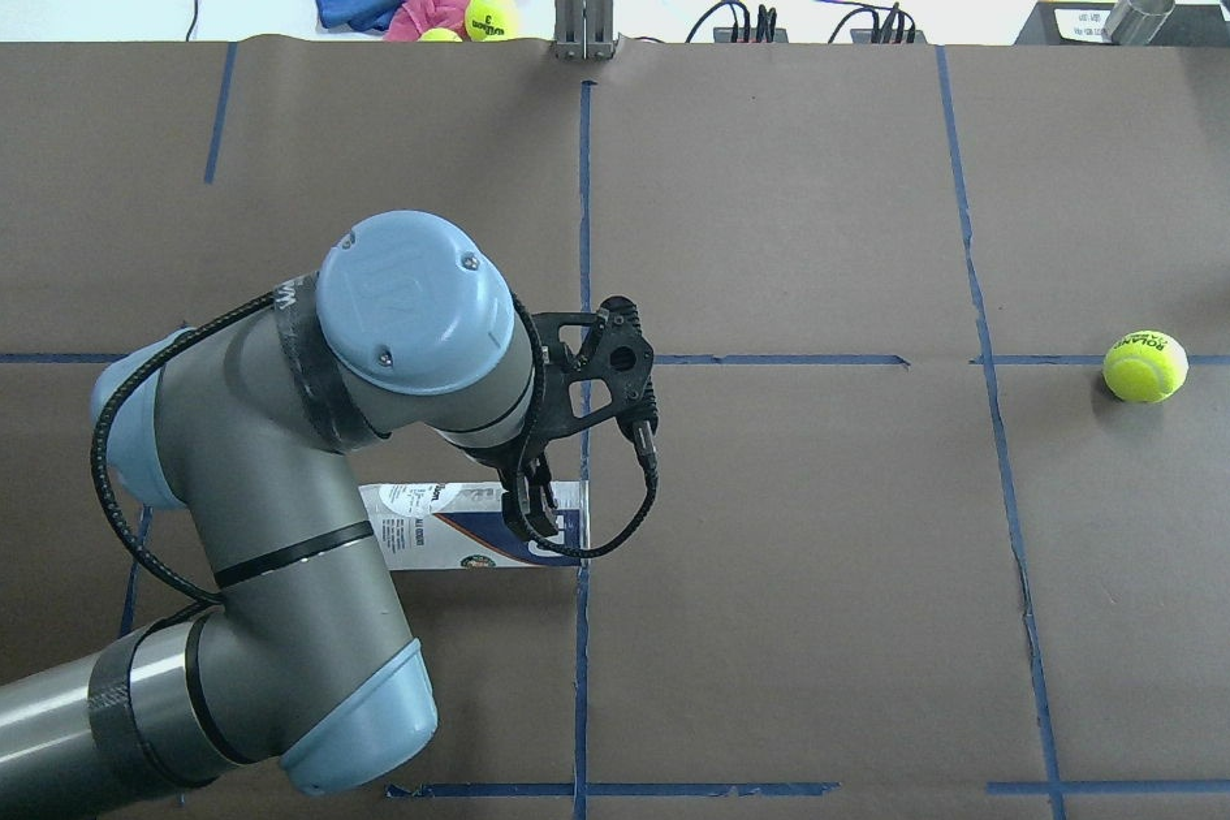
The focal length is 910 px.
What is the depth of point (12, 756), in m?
0.41
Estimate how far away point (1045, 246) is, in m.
0.95
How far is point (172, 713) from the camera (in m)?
0.41
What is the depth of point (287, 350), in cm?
39.8
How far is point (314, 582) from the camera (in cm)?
40.3
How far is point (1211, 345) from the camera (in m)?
0.91
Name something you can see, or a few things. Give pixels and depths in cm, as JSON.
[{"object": "Roland Garros tennis ball", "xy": [1140, 366], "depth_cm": 83.7}, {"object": "pink cloth", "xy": [415, 17], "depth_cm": 116.0}, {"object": "spare yellow tennis ball", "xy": [486, 20], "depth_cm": 111.9}, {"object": "blue cloth", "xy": [336, 16], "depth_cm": 117.7}]
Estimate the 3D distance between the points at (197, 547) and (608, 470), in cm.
38.1
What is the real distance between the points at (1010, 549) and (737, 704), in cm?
29.0
